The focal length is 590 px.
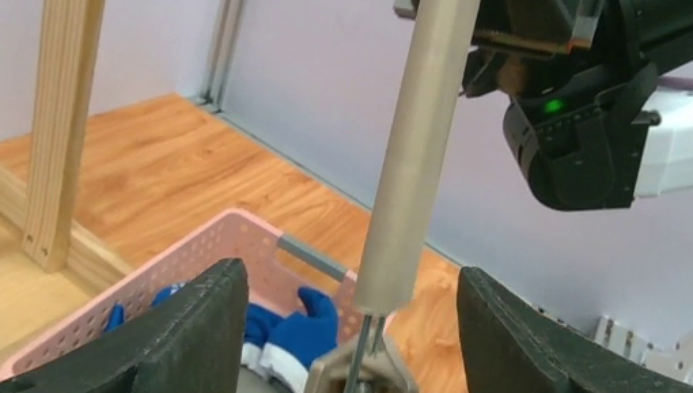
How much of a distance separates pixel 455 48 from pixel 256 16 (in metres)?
0.868

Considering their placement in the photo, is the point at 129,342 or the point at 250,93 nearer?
the point at 129,342

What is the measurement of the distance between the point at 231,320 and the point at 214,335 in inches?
0.59

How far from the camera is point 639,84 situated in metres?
0.306

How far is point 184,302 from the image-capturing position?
11.3cm

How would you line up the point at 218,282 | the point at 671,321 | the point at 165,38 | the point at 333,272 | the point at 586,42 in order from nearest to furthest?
the point at 218,282, the point at 586,42, the point at 333,272, the point at 671,321, the point at 165,38

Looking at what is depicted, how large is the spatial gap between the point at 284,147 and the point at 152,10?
1.013 ft

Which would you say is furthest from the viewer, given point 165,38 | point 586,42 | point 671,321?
point 165,38

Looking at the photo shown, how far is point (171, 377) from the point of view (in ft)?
0.295

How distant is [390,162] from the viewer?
0.146 metres

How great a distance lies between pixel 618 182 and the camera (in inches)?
13.10

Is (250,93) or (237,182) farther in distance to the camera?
(250,93)

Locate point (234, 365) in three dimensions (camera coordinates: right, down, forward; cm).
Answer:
(-2.6, 3.8, 13.3)

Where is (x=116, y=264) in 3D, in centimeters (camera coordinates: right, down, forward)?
(-21.8, 6.4, 55.4)

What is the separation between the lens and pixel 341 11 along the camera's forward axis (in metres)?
0.884

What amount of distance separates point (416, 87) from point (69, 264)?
532mm

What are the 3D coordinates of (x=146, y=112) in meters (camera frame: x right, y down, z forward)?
(-0.306, -0.128, 0.897)

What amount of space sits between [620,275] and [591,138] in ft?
1.871

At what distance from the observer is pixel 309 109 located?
97.1cm

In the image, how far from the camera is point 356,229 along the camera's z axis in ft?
2.698

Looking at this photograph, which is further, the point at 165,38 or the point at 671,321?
the point at 165,38

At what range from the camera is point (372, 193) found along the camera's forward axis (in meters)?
0.967
